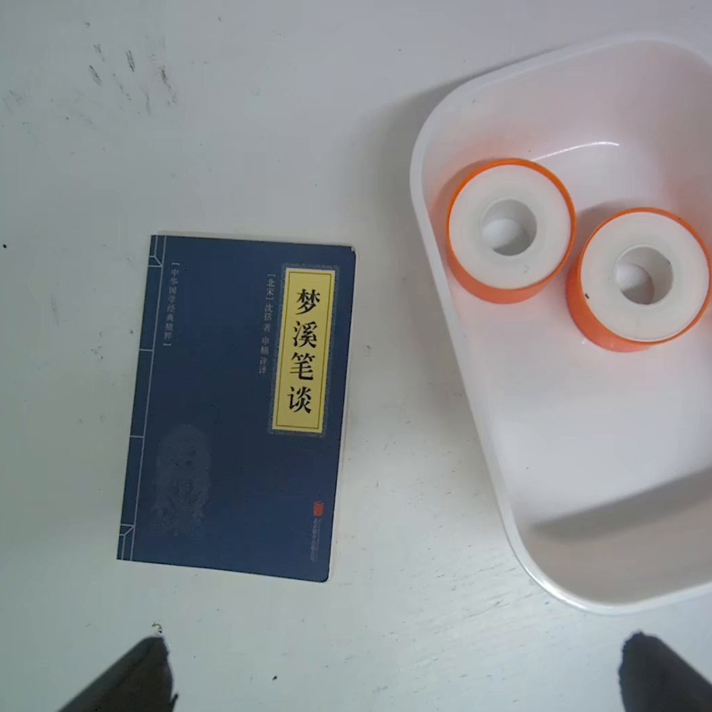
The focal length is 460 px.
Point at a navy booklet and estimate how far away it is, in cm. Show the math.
Position in the image: (238, 410)
Edge pixels: (134, 394), (344, 415)
Span in pixels = √((344 - 134)² + (415 - 394)²) = 211 px
Real span ≈ 12.7 cm
Distance = focal length × real span / span in pixels = 460 × 12.7 / 211 = 27.7 cm
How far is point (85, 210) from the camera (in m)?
0.293
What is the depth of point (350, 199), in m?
0.285
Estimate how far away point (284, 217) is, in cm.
28.7
